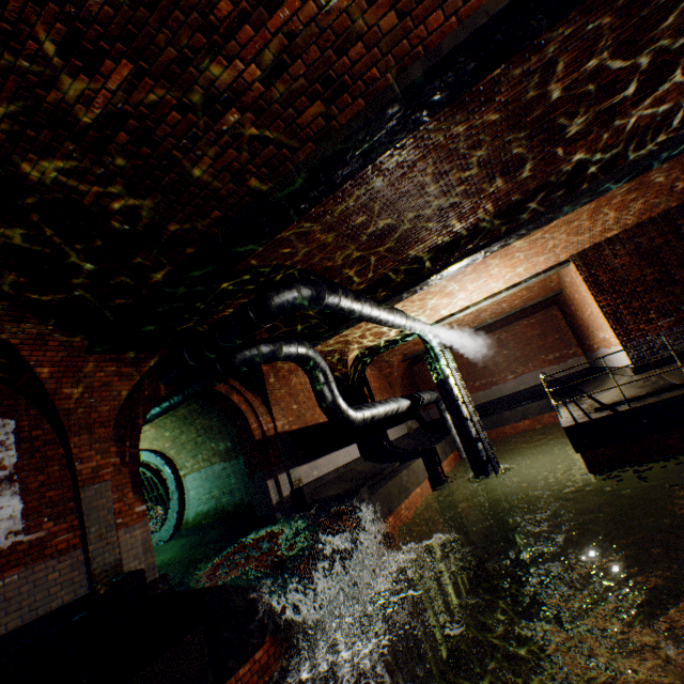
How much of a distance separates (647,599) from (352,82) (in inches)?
477

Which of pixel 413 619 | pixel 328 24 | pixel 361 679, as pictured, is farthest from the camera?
pixel 413 619

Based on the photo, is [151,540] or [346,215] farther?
[151,540]

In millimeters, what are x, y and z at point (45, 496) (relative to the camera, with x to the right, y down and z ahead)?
(-4705, 2450, 5426)

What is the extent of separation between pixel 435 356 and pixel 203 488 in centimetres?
924

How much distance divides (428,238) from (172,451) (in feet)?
36.5

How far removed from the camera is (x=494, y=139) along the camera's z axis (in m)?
4.89

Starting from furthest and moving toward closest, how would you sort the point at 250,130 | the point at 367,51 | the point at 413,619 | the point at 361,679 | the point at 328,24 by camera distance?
the point at 413,619
the point at 361,679
the point at 250,130
the point at 367,51
the point at 328,24

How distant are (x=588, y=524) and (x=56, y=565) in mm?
16923

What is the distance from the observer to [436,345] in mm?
12711

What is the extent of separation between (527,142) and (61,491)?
9.26 meters

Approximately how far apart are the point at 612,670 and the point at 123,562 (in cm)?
1027

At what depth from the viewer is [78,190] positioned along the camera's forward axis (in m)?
3.43

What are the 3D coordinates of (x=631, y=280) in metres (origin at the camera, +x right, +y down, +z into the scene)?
(8.44, -1.79, 9.98)

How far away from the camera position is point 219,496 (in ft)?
36.3

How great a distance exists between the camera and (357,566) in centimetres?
731

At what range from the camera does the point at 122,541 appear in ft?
19.4

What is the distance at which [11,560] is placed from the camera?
485cm

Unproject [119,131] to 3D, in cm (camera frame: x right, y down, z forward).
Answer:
(-198, -187, 304)

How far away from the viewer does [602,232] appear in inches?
395

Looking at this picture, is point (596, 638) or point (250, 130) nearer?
point (250, 130)

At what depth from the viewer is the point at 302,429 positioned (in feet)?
37.1

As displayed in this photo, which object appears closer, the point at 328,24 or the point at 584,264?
the point at 328,24
